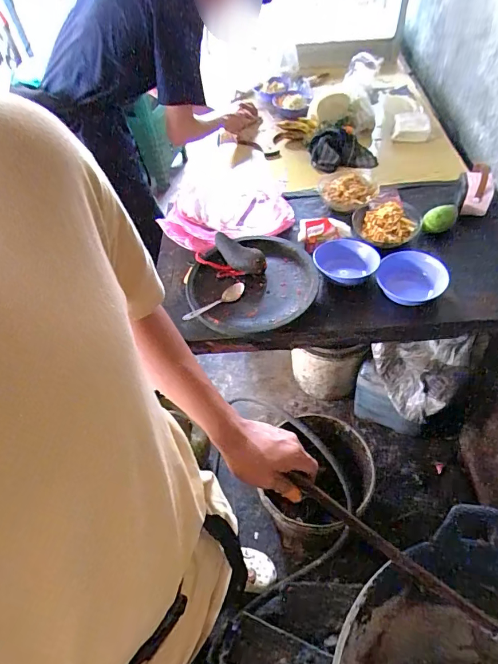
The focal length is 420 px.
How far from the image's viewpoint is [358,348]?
1324mm

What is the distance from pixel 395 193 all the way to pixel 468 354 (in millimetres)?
485

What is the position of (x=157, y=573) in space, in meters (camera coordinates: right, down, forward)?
(-0.070, 0.185, 0.318)

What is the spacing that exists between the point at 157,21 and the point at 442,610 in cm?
134.8

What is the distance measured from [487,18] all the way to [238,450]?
4.561 feet

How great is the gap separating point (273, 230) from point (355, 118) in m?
0.585

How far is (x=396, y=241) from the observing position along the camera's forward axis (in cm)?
102.4

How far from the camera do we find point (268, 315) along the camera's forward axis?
897mm

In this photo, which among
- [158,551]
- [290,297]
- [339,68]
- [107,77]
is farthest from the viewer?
[339,68]

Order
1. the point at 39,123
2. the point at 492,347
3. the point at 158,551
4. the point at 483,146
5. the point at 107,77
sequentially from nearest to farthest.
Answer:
the point at 39,123
the point at 158,551
the point at 492,347
the point at 107,77
the point at 483,146

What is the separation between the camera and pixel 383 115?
1571 millimetres

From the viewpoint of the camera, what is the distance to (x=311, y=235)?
1.053m

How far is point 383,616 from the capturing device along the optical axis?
2.034 feet

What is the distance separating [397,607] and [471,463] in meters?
0.914

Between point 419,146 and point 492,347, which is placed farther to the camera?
point 419,146

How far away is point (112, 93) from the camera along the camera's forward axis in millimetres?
1188

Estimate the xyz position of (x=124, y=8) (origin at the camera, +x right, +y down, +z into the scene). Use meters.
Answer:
(-0.303, -0.786, 1.015)

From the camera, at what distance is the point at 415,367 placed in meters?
1.230

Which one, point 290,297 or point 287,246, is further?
point 287,246

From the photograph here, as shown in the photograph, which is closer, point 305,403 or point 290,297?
point 290,297

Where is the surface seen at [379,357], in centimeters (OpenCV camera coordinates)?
(39.9, 7.8, 127.3)

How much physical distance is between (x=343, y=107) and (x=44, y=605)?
152.9cm

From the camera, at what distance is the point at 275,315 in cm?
88.9
